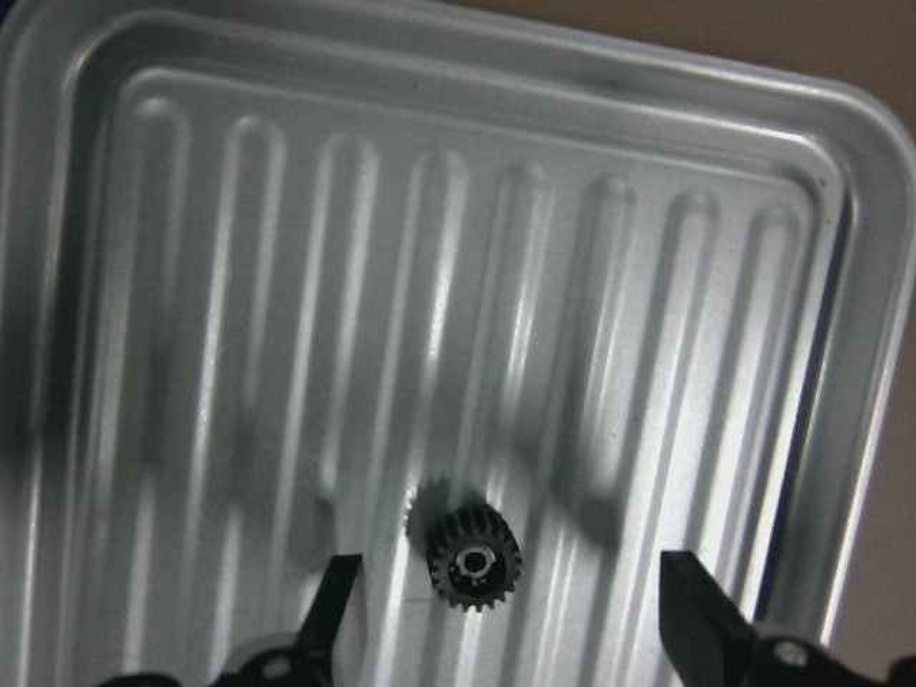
the small dark toothed bearing gear at (x=473, y=550) camera range	0.153 metres
the small dark toothed bearing gear at (x=473, y=550) measured width	0.021 metres
